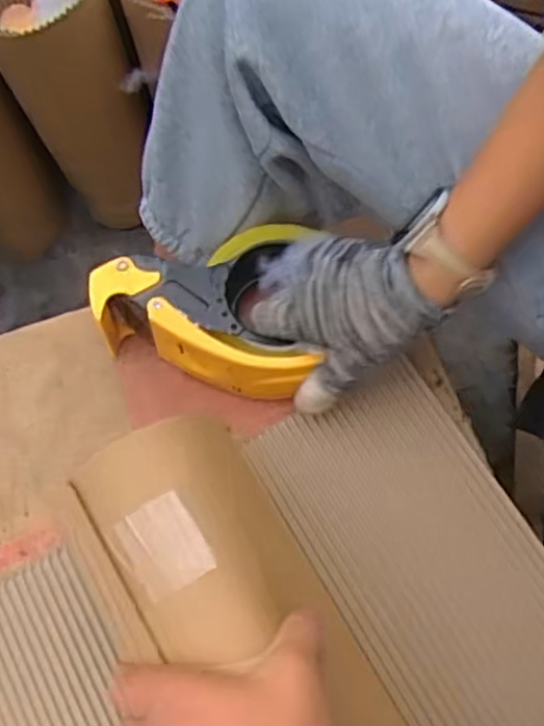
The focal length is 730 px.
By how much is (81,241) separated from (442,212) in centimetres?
49.2

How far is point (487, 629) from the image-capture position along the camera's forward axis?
0.450 meters

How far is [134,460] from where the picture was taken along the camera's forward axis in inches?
14.13

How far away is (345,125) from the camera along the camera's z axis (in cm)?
41.9

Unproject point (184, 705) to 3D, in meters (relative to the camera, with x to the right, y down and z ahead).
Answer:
(-0.037, 0.143, 0.307)

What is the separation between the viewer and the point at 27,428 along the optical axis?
49.8 centimetres

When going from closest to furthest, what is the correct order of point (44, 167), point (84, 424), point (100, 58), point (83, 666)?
1. point (83, 666)
2. point (84, 424)
3. point (100, 58)
4. point (44, 167)

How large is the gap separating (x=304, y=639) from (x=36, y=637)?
208 millimetres

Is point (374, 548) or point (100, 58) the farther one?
point (100, 58)

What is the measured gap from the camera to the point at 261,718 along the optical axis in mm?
292

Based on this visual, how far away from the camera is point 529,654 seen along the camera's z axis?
0.443 metres

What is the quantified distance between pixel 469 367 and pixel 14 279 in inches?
19.24

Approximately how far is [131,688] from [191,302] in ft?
0.757

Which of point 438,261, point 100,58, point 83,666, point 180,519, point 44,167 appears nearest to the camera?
point 180,519

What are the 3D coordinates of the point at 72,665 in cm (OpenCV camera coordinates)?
(-12.1, 18.3, 44.6)

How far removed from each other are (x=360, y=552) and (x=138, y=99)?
0.413m

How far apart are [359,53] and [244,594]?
0.286 meters

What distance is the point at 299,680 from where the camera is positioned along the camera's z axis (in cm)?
30.2

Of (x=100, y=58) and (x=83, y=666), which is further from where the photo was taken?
(x=100, y=58)

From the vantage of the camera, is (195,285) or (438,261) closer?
(438,261)

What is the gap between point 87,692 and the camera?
44.3 cm

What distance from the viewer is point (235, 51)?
398 millimetres

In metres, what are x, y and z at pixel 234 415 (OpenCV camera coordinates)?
(-0.026, 0.036, 0.503)
